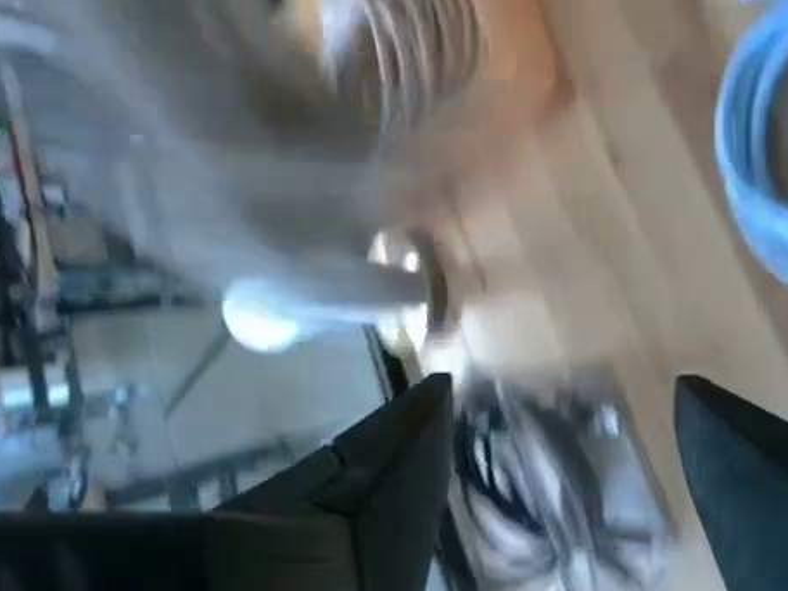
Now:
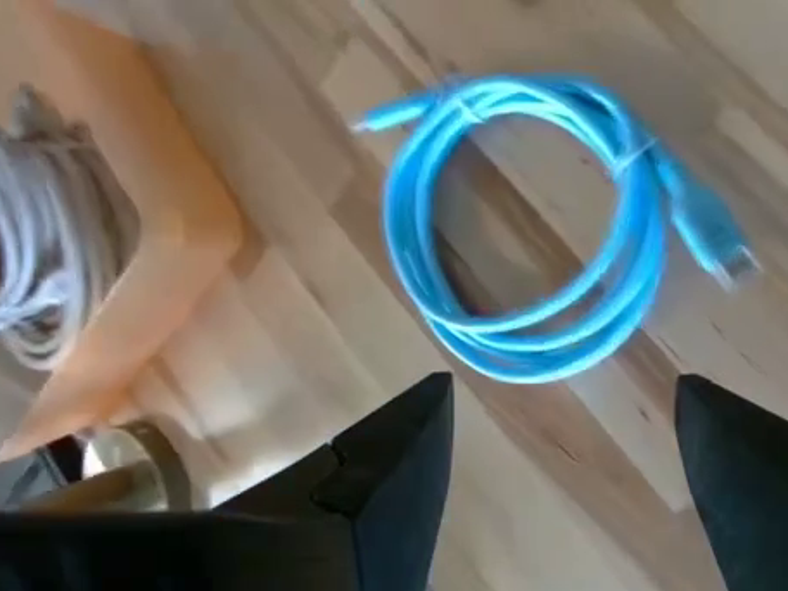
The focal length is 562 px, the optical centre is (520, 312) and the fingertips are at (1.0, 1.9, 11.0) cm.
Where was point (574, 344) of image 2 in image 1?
out of view
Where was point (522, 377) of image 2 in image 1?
out of view
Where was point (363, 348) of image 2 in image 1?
[647, 213]
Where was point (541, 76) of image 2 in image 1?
out of view
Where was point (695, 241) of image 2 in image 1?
out of view
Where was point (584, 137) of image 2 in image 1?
out of view
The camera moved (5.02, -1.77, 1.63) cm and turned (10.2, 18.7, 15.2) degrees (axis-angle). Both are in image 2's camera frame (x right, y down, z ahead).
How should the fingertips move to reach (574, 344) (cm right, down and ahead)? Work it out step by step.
In image 1: out of view, so can't triangulate
Depth: about 24.3 cm
Right of the camera = (x - centre x) * depth / focal length = (574 - 520) * 24.3 / 562 = 2.3 cm
Down from the camera = (y - centre y) * depth / focal length = (344 - 312) * 24.3 / 562 = 1.4 cm
From the fingertips = (right, down, depth) - fingertips = (2.3, 1.4, 24.3) - (1.0, 1.9, 11.0) = (1.3, -0.5, 13.3) cm
Between the fingers? no
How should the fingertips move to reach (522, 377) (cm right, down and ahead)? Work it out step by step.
In image 1: out of view, so can't triangulate
Depth: about 25.1 cm
Right of the camera = (x - centre x) * depth / focal length = (522 - 520) * 25.1 / 562 = 0.1 cm
Down from the camera = (y - centre y) * depth / focal length = (377 - 312) * 25.1 / 562 = 2.9 cm
From the fingertips = (right, down, depth) - fingertips = (0.1, 2.9, 25.1) - (1.0, 1.9, 11.0) = (-0.9, 1.0, 14.1) cm
Between the fingers? no
